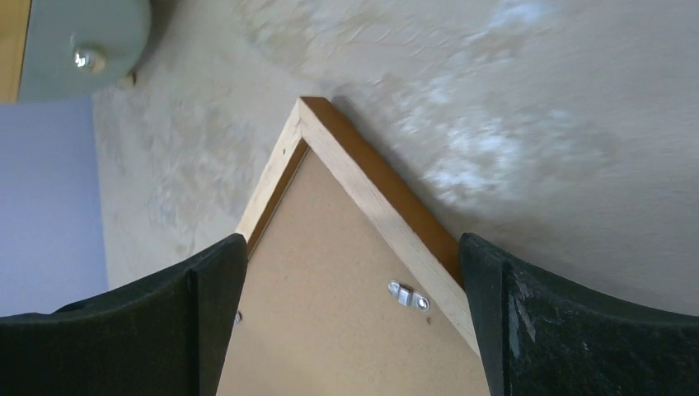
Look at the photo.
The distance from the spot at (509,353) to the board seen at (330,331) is 14.8 centimetres.
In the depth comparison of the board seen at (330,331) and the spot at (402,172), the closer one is the spot at (402,172).
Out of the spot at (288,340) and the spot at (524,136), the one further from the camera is the spot at (288,340).
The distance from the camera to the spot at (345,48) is 18.7 centimetres.
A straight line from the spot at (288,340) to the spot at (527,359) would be 20.7 centimetres long.
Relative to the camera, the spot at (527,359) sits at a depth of 9.0 centimetres.
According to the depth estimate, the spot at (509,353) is 10.0 centimetres from the camera.
